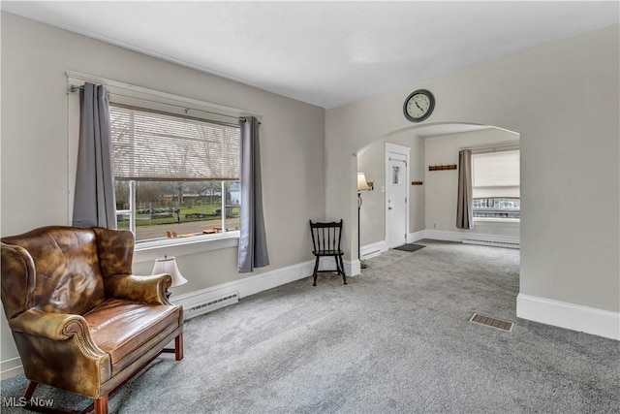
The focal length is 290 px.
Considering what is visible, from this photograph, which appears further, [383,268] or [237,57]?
[383,268]

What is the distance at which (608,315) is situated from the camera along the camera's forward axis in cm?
246

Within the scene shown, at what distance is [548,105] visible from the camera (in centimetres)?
271

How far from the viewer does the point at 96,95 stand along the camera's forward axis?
2.40 m

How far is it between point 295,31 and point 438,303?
3.10m

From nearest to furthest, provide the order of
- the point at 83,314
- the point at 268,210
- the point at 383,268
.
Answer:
the point at 83,314
the point at 268,210
the point at 383,268

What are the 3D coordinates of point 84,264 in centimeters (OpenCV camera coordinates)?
(-166, 42, 214)

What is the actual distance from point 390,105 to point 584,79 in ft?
6.08

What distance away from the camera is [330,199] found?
15.1ft

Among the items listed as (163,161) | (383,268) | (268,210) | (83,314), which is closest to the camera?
(83,314)

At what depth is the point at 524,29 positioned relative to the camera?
245 cm

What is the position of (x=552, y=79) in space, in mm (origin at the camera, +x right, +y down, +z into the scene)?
(2249, -1176, 2689)

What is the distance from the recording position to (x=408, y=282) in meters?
4.03

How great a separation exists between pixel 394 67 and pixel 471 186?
4.56 m

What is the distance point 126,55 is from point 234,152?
4.41 feet

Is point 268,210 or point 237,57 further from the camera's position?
point 268,210

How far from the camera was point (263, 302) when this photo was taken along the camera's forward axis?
3.37 meters

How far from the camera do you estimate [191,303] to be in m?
3.06

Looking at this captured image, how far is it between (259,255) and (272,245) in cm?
40

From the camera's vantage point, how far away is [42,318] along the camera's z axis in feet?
5.21

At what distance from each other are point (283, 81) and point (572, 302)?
3.70 metres

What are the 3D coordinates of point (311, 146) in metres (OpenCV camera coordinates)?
(0.02, -0.91, 4.40)

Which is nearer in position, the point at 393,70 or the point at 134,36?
the point at 134,36
